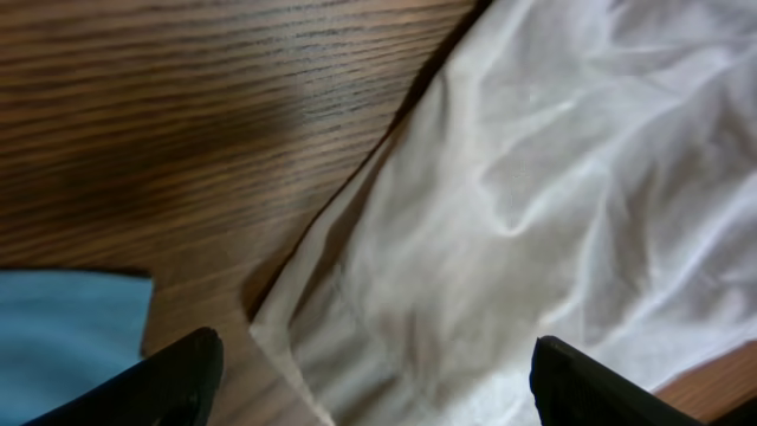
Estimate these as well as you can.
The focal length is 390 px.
Prompt: From the wrist camera, does the cream cloth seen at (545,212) show up left or right of the gripper?
Response: I'm going with right.

Prompt: how far forward along the gripper's pointing direction is the cream cloth relative to the finger tips
Response: Looks like 8 centimetres.

